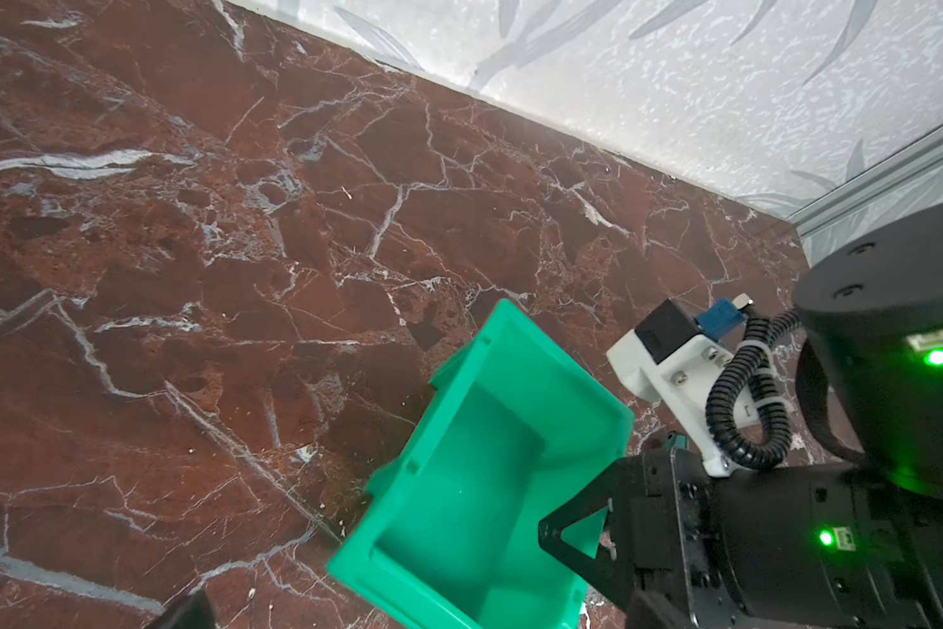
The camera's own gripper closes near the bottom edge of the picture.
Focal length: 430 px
How far to the side of the end effector does the green bin at 521,431 lie? -> right 8.5 centimetres
how far ahead along the gripper direction is the green bin at 521,431 -> 22.9 centimetres
